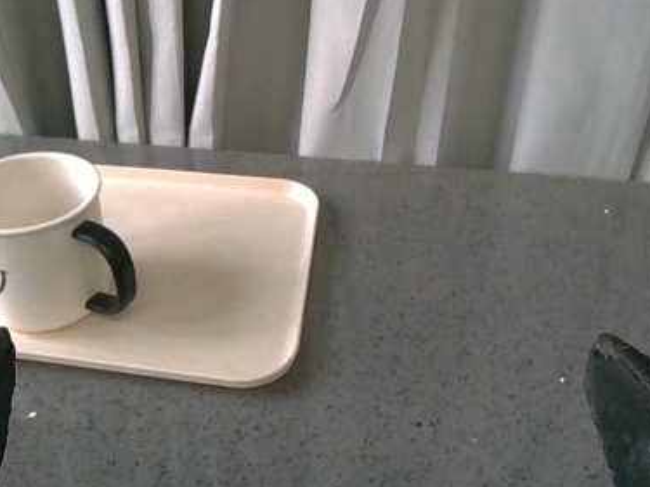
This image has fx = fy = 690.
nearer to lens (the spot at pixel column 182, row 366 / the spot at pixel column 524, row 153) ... spot at pixel column 182, row 366
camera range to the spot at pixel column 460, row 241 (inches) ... 22
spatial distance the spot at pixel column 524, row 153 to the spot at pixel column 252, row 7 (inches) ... 11
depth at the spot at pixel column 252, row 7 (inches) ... 23
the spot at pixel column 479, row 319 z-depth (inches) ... 19
